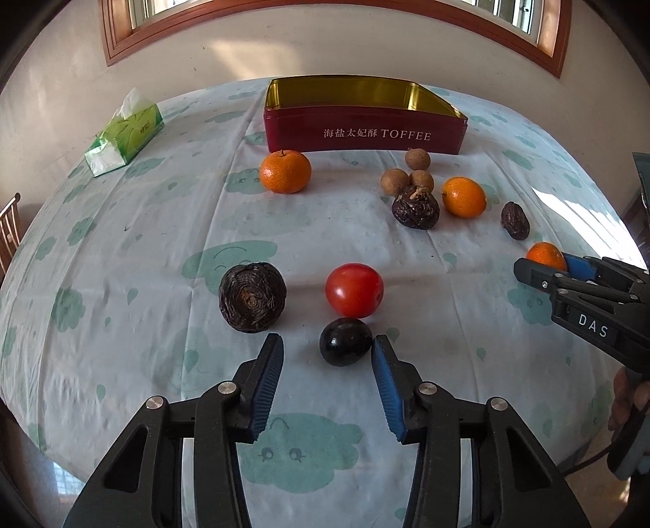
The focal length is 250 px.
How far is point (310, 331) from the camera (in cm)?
13.7
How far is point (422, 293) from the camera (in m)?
0.149
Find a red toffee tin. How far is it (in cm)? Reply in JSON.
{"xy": [310, 112], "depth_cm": 19.8}
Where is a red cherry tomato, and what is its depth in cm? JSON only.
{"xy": [353, 288], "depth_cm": 12.3}
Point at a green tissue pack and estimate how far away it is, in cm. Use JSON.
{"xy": [136, 122], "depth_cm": 25.3}
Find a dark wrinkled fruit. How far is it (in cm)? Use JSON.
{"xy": [251, 290], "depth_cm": 12.2}
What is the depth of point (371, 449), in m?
0.101
